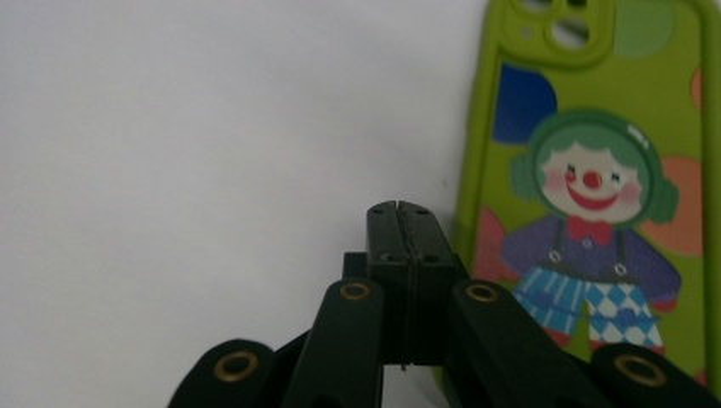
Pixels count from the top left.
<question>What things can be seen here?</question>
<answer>A phone case and a black gripper can be seen over a plain white surface.</answer>
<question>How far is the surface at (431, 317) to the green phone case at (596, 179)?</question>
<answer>Roughly 78 mm.</answer>
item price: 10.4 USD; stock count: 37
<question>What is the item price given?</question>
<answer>The item price is 10.4 USD.</answer>
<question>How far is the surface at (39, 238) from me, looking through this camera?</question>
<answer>Roughly 134 mm.</answer>
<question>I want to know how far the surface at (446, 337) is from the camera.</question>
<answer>Roughly 75 mm.</answer>
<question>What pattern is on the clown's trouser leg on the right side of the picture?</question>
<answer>Blue and white diamonds</answer>
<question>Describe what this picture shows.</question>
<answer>A closed black robot gripper points over a white surface, next to a green phone case decorated with a cartoon clown.</answer>
